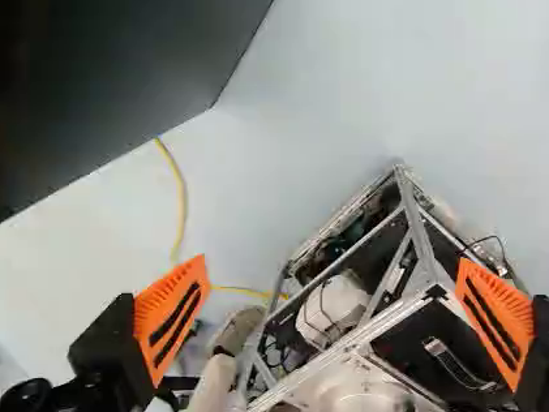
<question>Hey, which is nearer the camera, the point at (494, 383) or the point at (374, 159)?</question>
<answer>The point at (494, 383)</answer>
<question>Estimate how far from the lens the point at (357, 167) is. (in millimeters) A rough figure will do.</question>
<answer>920 mm</answer>
<question>What depth does the camera see the point at (335, 187) at? (in millimeters) A rough figure will do.</question>
<answer>967 mm</answer>
<question>Compute the depth of the point at (244, 55) in camera coordinates. (in millimeters) A rough figure will do.</question>
<answer>847 mm</answer>
<question>Which lies at the greater depth: the point at (205, 26) or the point at (58, 55)?</question>
<answer>The point at (205, 26)</answer>
